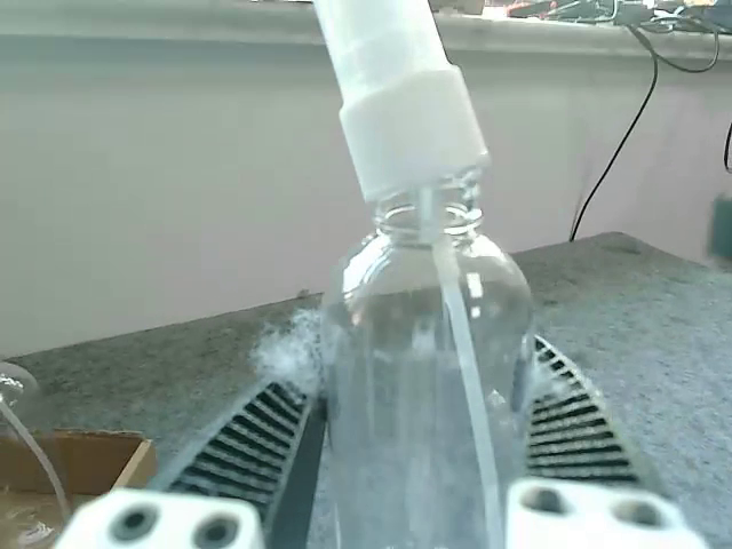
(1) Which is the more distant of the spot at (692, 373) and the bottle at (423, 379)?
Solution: The spot at (692, 373)
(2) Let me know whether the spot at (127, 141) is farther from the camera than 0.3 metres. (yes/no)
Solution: Yes
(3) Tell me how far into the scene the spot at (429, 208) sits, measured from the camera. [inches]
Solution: 3.5 inches
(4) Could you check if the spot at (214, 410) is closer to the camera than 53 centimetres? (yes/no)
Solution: Yes
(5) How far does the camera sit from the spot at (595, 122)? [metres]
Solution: 0.631 metres
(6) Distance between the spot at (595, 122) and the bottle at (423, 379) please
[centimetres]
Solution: 63.7 centimetres
